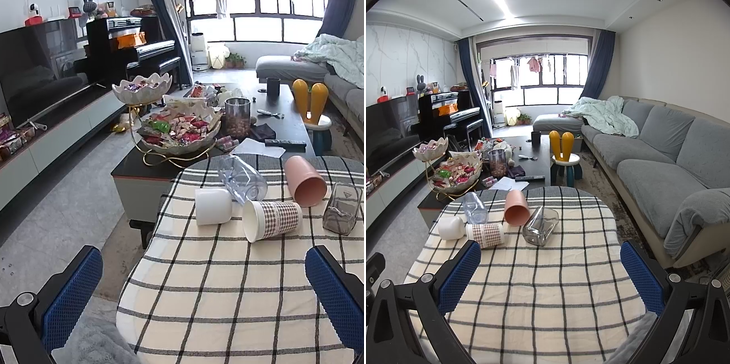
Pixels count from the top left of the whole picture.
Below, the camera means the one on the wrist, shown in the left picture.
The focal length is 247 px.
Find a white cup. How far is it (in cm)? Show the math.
Location: (213, 206)
Opposite edges: (212, 187), (214, 224)
Apparent size = sqrt((214 - 212)**2 + (224 - 187)**2) = 37 px
Physical size ~ 6.7 cm
Distance = focal length * physical size / apparent size = 247 * 6.7 / 37 = 44.7 cm
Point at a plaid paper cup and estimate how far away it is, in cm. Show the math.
Location: (273, 220)
Opposite edges: (271, 237), (272, 201)
Apparent size = sqrt((272 - 271)**2 + (237 - 201)**2) = 36 px
Physical size ~ 5.9 cm
Distance = focal length * physical size / apparent size = 247 * 5.9 / 36 = 40.5 cm
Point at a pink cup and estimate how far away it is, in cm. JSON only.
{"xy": [304, 180], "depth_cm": 46.6}
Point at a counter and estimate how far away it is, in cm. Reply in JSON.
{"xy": [287, 306], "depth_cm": 30.2}
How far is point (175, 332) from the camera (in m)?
0.28
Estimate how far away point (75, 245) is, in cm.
105.3
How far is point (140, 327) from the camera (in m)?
0.29
